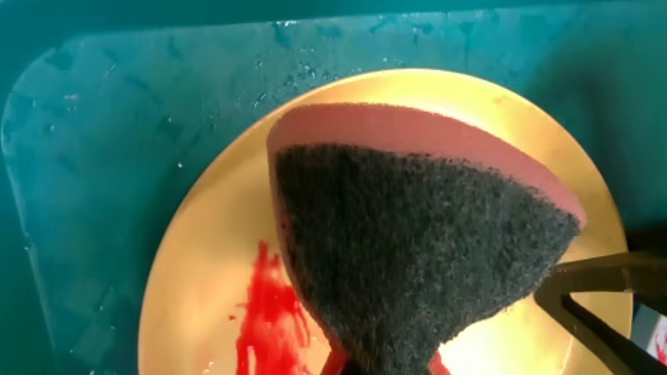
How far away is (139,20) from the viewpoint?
0.519 feet

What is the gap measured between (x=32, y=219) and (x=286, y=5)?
0.11 metres

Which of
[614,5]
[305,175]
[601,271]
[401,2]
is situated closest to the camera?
[305,175]

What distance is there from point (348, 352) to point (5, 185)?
0.13 m

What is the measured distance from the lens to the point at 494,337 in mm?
182

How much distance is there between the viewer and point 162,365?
0.508 ft

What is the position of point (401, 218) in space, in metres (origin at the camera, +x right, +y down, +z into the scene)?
(0.010, 0.005, 0.069)

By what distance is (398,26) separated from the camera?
0.582ft

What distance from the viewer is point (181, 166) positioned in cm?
16.5

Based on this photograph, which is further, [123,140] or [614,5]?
[614,5]

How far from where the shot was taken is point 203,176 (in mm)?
157

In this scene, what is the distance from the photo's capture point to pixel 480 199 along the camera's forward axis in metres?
0.07

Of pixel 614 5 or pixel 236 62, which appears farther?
pixel 614 5

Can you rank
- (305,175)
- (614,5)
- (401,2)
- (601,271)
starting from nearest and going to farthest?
1. (305,175)
2. (601,271)
3. (401,2)
4. (614,5)

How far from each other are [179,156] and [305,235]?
0.10m

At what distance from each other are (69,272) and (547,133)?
169 mm

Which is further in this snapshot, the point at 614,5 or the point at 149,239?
the point at 614,5

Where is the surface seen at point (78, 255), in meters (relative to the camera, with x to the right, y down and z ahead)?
(-0.083, 0.023, 0.160)

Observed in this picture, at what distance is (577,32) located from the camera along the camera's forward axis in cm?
19.2

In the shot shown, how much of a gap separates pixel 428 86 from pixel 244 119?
0.213 feet

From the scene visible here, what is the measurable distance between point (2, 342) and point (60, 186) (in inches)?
1.95

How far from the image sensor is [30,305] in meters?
0.15

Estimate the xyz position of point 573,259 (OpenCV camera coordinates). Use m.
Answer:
(0.096, 0.029, 0.176)
